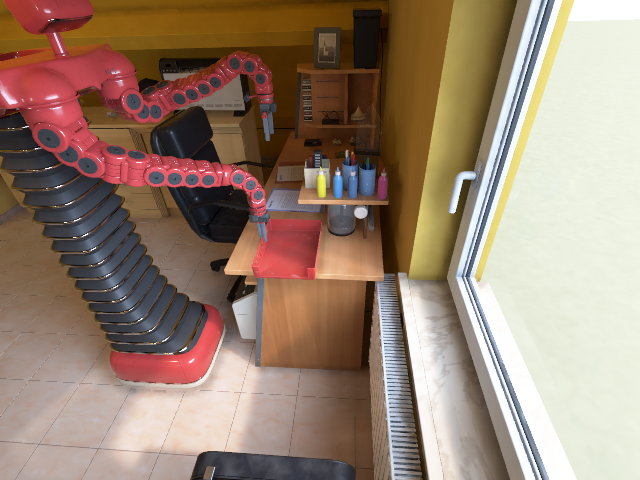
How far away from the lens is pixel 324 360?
6.075 ft

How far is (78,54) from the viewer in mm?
1076

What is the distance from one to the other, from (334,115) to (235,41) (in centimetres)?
82.9

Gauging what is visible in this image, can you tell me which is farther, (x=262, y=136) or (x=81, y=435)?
(x=262, y=136)

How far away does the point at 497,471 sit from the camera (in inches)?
30.70

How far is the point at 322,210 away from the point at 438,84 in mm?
976

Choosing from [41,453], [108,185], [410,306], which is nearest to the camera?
[410,306]

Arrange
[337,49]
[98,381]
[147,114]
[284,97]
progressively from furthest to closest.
[284,97] > [337,49] > [98,381] > [147,114]

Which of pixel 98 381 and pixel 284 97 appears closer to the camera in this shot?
pixel 98 381

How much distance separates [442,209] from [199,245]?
225.0 cm

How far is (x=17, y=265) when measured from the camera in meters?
2.728

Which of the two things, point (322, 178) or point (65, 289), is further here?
point (65, 289)

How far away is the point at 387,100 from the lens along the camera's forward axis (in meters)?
2.152

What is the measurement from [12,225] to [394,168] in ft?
11.688

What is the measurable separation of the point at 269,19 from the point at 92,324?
2291 mm

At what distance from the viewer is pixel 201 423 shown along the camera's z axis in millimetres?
1691

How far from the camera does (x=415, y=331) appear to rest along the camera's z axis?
109.7 centimetres

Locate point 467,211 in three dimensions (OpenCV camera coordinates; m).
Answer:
(0.438, -0.085, 1.021)

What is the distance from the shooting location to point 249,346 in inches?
80.43

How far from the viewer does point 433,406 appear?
903mm

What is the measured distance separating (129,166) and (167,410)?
1293mm

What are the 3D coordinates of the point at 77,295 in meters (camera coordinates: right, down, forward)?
(-1.717, 0.393, 2.435)

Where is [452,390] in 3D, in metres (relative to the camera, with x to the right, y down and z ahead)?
(0.361, 0.410, 0.936)
